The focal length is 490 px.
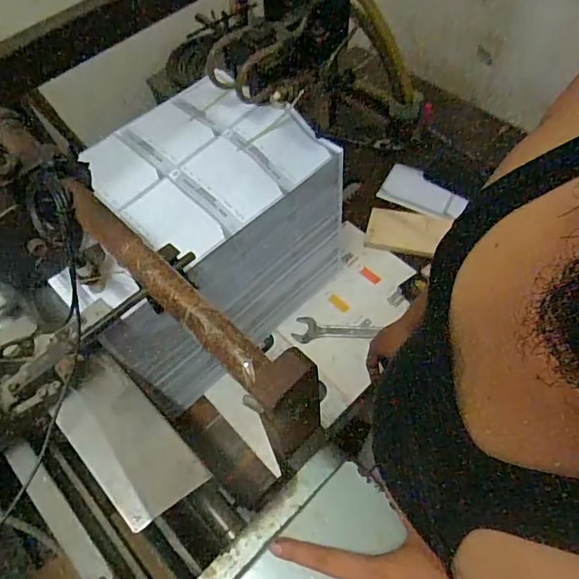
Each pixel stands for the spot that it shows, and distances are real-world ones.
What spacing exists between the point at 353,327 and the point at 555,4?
101.3 centimetres

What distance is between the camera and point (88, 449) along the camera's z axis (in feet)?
1.698

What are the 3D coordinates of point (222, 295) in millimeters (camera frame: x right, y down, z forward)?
(-102, 9, 743)

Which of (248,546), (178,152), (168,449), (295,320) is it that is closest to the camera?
(248,546)

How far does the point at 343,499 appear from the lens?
0.457 m

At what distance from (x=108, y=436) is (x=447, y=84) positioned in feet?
4.317

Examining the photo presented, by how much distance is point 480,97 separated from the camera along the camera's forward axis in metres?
1.447

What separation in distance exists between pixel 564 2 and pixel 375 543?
1.387m

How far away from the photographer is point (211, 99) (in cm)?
77.1

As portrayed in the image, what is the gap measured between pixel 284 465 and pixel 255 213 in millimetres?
344

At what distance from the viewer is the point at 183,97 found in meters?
0.797

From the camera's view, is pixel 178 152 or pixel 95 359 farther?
pixel 178 152

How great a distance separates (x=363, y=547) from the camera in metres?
0.431

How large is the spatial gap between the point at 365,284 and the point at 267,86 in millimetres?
422

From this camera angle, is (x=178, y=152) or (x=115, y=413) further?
(x=178, y=152)

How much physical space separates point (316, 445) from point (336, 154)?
434 mm

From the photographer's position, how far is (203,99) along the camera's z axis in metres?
0.777

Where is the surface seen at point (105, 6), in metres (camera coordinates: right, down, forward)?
(-0.210, -0.322, 0.555)

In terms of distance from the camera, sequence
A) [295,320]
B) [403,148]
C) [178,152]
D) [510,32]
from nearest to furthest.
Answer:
[178,152] → [295,320] → [403,148] → [510,32]

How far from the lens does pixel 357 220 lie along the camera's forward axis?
1120 millimetres

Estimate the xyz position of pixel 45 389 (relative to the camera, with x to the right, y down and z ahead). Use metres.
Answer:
(-0.261, 0.107, 0.522)

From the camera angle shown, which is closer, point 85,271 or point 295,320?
point 85,271

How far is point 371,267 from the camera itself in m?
0.977
